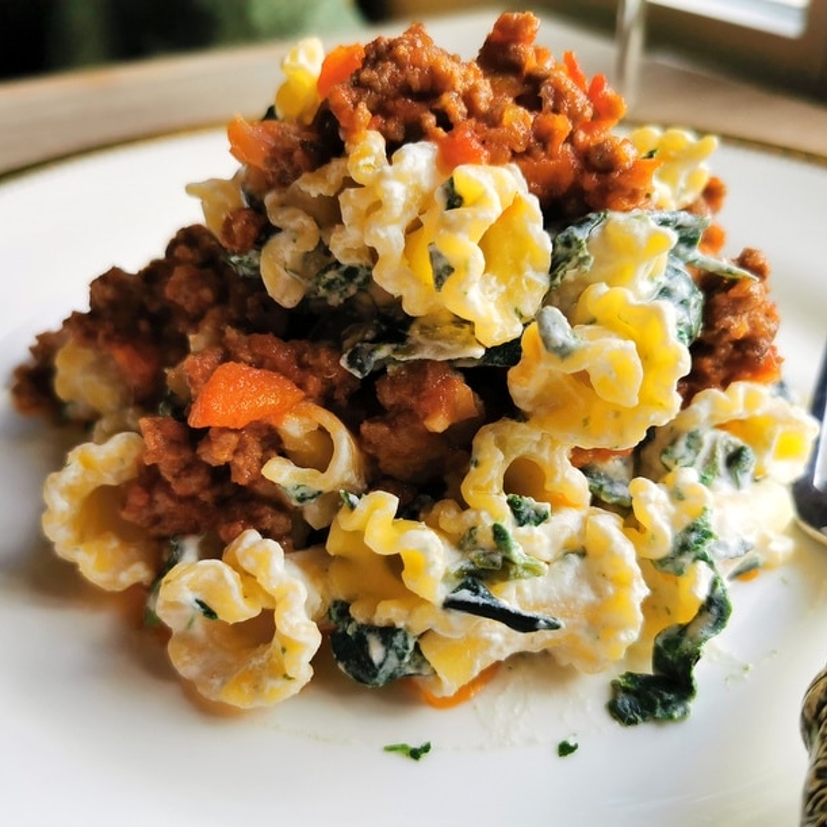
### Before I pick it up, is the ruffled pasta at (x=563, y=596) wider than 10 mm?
Yes.

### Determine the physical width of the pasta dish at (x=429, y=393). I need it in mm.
About 140 mm.

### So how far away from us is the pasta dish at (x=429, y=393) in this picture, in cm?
It's roughly 28.0 cm from the lens.

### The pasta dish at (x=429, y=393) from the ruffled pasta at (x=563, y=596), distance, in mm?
45 mm or so.

